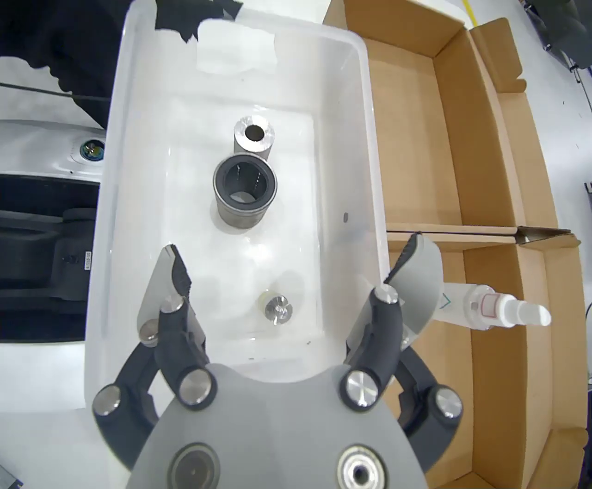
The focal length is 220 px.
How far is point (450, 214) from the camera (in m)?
0.308
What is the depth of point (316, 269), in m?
0.253
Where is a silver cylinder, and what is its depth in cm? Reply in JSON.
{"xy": [253, 131], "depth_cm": 21.0}
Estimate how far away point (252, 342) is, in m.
0.226
